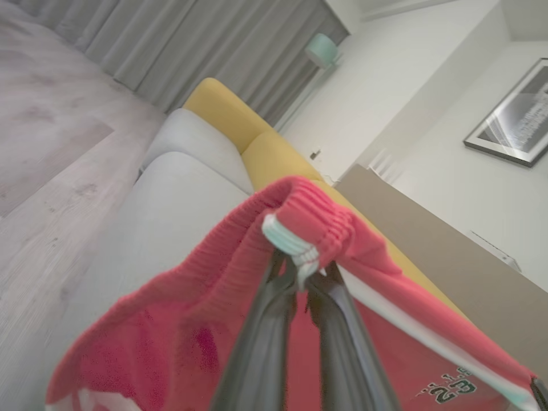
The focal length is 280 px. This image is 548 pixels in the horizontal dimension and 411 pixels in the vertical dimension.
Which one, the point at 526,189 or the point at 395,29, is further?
the point at 395,29

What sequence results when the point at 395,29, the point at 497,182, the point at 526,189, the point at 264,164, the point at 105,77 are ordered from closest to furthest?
the point at 526,189 → the point at 497,182 → the point at 264,164 → the point at 395,29 → the point at 105,77

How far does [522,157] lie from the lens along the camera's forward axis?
117.6cm

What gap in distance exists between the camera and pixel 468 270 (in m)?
0.881

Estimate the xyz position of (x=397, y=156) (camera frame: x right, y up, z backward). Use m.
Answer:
(0.824, 0.328, -1.815)

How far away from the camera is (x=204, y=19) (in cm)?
296.7

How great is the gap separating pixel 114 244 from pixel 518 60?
7.226 feet

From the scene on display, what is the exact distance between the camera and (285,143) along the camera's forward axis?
223.7cm

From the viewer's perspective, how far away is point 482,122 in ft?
4.792

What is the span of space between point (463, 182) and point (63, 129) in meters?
2.071

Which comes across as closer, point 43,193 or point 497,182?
point 43,193

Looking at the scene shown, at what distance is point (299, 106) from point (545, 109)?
2.356 meters

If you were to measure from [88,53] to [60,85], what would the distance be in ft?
4.130

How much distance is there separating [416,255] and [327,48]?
8.375ft

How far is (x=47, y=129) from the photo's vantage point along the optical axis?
4.603ft

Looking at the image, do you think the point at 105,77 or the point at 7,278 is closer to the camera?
the point at 7,278

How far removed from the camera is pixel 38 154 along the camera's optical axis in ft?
3.948

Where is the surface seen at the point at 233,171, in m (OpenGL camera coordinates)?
(-0.234, 0.197, -1.675)

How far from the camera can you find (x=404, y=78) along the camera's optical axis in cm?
186.0

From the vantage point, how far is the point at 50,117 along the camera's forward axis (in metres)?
1.508

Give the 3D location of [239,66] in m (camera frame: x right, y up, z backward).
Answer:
(-0.379, 1.555, -3.224)

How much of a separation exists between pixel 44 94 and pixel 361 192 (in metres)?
1.877

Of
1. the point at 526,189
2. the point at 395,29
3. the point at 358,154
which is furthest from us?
the point at 395,29
